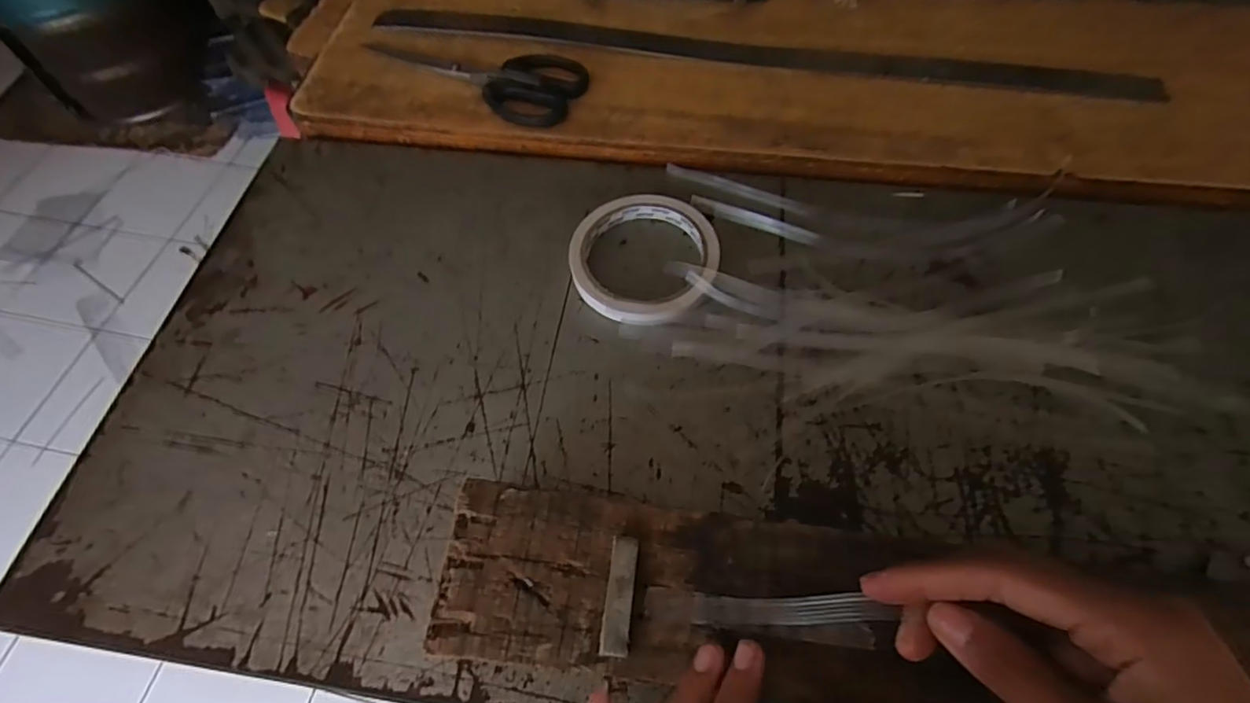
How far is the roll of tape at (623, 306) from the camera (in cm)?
36.2
